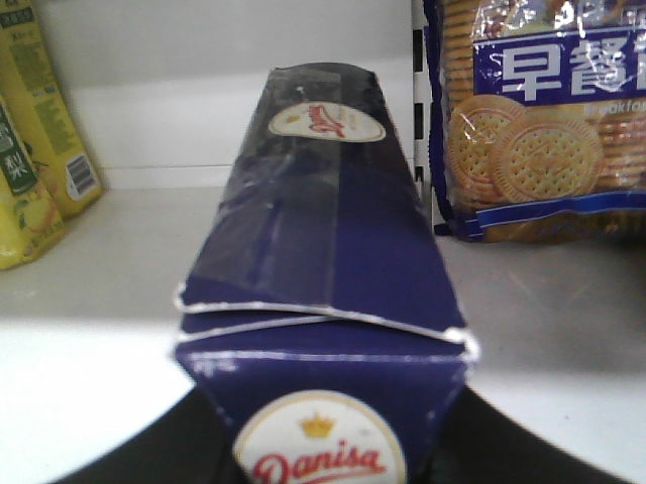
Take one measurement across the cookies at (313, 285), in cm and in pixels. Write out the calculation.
Actual size: about 4.2 cm
Edge pixels: (179, 337), (434, 240)
Size in the image = sqrt((434 - 179)^2 + (337 - 240)^2) = 273 px
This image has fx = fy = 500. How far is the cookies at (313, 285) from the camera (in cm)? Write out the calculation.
Depth = focal length * actual size / size in the image = 500 * 4.2 / 273 = 7.7 cm
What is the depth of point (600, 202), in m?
0.257
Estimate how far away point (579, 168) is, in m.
0.255
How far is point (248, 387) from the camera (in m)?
0.064
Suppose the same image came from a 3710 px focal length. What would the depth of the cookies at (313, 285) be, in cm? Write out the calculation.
Depth = focal length * actual size / size in the image = 3710 * 4.2 / 273 = 57.1 cm
